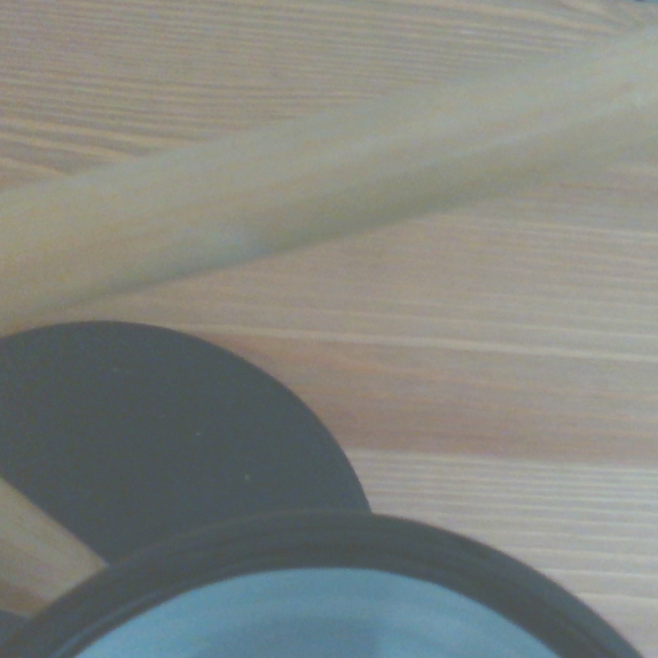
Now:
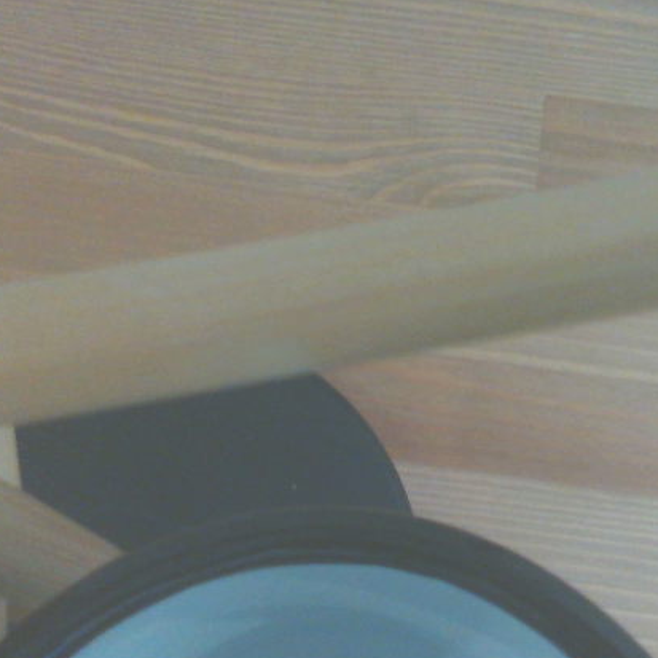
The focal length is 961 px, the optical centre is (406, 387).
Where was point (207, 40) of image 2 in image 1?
[112, 47]
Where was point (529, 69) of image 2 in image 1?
[431, 66]
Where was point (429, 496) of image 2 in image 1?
[377, 478]
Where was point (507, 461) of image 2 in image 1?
[446, 441]
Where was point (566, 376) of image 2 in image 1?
[493, 357]
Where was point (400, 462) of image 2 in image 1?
[348, 449]
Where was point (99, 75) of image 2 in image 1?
[2, 86]
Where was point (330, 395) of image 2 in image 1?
[272, 392]
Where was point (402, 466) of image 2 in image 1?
[350, 452]
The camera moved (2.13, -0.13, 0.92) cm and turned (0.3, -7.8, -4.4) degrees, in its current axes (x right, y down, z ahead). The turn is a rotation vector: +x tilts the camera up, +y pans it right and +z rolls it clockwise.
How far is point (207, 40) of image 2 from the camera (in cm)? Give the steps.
In image 1: (112, 47)
Lens distortion: small
With the camera's turn undone = (112, 47) rotated by (-0.3, 7.8, 4.4) degrees = (276, 47)
Shift in x = 276 − 207 = 69 px
Pixels from centre = 276 − 406 = -130 px
Depth = (focal length × move right − pixels from centre × move ahead) / shift = (961 × 2.13 − (-130) × 0.92) / 69 = (2046.93 − (-119.6)) / 69 = 2166.53 / 69 = 31.4 cm
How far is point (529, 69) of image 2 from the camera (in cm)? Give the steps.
In image 1: (431, 66)
Lens distortion: small
With the camera's turn undone = (431, 66) rotated by (-0.3, 7.8, 4.4) degrees = (588, 75)
Shift in x = 588 − 529 = 59 px
Pixels from centre = 588 − 406 = 182 px
Depth = (focal length × move right − pixels from centre × move ahead) / shift = (961 × 2.13 − 182 × 0.92) / 59 = (2046.93 − 167.44) / 59 = 1879.49 / 59 = 31.9 cm
